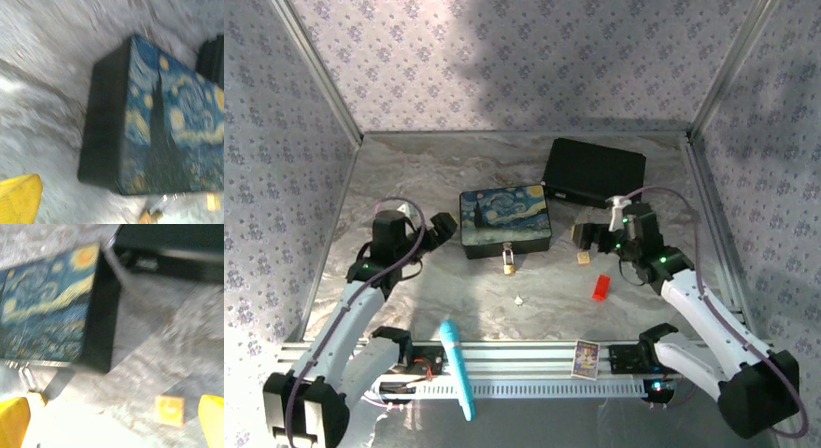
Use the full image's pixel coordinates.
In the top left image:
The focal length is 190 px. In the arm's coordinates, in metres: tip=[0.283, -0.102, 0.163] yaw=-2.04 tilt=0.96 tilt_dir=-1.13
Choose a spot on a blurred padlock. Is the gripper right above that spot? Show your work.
Blurred padlock: pixel (150, 215)
Where the gripper would land: (43, 171)
Error right in the image: about 0.144 m
Error up in the image: about -0.064 m
Image right, in the arm's axes = (cos(yaw), sin(yaw)) = (cos(-2.04), sin(-2.04)) = (-0.452, -0.892)
Image up, in the arm's axes = (-sin(yaw), cos(yaw)) = (0.892, -0.452)
Move = error right * image right + error up * image up = 0.144 * (-0.452, -0.892) + (-0.064) * (0.892, -0.452) = (-0.122, -0.100) m
New position = tip + move = (0.283, -0.102) + (-0.122, -0.100) = (0.161, -0.202) m
Length of the move = sqrt((-0.122)^2 + (-0.100)^2) = 0.158 m
Lined up (within 0.02 m)? 0.158 >= 0.02, so no
